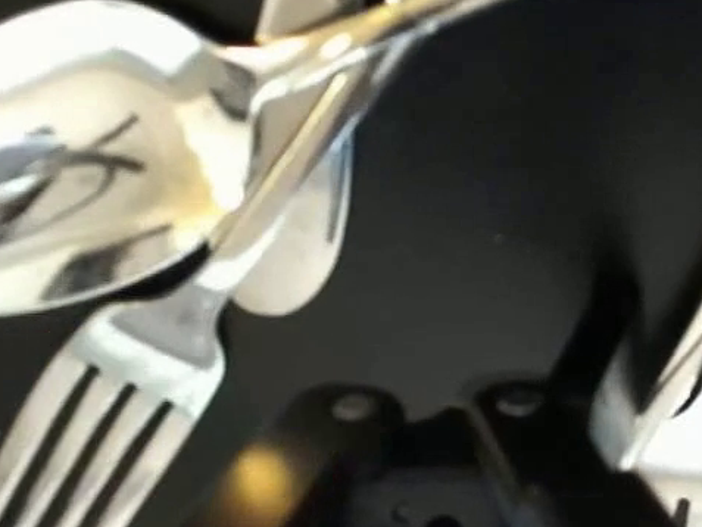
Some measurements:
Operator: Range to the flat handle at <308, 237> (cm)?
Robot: 16.3 cm
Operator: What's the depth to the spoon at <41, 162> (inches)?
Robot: 5.8 in
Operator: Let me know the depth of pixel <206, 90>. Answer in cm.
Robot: 14.6 cm
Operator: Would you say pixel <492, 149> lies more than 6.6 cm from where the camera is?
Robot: Yes
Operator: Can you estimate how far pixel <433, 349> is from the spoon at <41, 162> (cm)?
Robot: 6.4 cm
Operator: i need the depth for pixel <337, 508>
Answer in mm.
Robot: 106 mm
